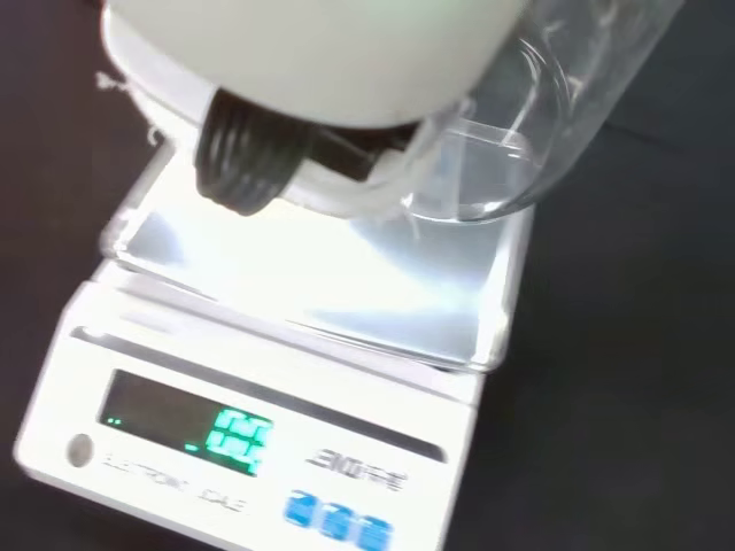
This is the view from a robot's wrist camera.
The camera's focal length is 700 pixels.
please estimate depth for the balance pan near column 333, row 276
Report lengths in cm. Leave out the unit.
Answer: 32.2
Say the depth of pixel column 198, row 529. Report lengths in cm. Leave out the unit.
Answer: 28.3
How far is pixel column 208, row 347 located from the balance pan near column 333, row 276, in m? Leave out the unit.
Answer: 0.065
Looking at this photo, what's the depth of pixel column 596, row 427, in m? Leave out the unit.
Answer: 0.323
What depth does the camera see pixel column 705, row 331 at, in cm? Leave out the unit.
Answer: 35.3
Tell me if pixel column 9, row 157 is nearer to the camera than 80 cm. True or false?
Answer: True
